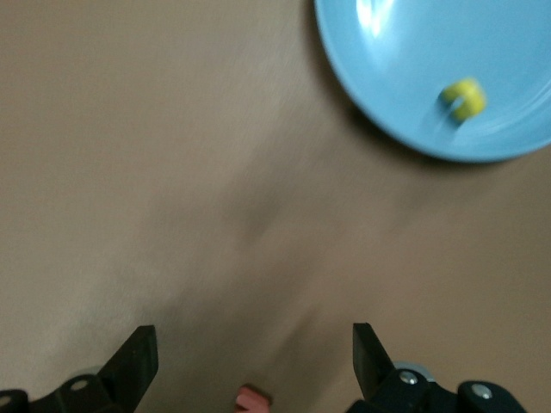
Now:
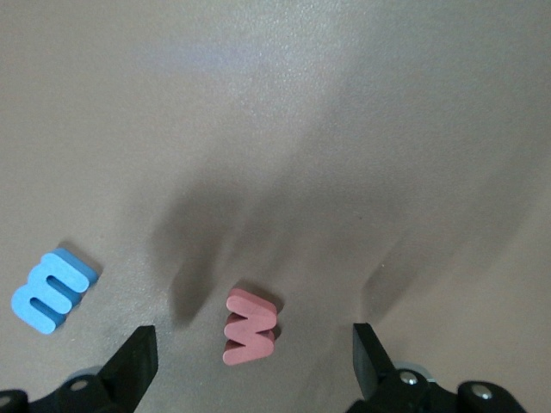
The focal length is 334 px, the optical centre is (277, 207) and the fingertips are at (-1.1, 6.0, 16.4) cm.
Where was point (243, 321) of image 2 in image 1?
[246, 411]
